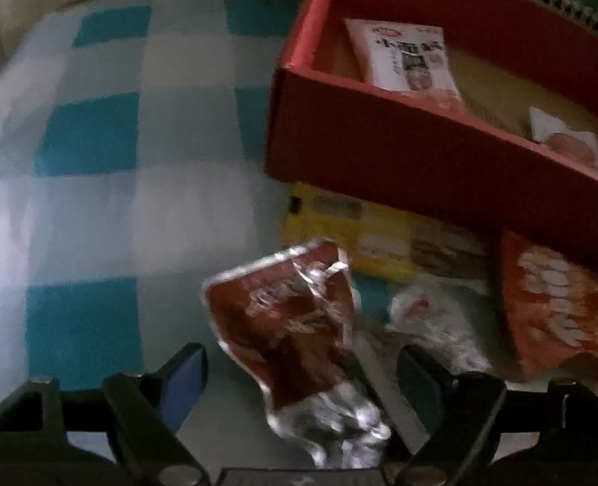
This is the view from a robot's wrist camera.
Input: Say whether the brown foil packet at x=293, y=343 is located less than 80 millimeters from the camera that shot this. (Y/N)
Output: N
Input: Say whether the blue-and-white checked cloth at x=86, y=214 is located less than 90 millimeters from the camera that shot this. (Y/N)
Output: N
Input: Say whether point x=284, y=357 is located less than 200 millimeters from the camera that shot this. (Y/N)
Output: Y
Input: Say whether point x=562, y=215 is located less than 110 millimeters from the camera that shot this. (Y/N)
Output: N
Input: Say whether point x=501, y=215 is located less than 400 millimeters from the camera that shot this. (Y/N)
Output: Y
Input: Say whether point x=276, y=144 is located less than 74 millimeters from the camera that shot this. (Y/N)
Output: N
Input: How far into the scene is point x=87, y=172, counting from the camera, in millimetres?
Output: 189 millimeters
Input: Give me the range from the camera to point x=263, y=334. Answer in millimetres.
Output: 136 millimeters
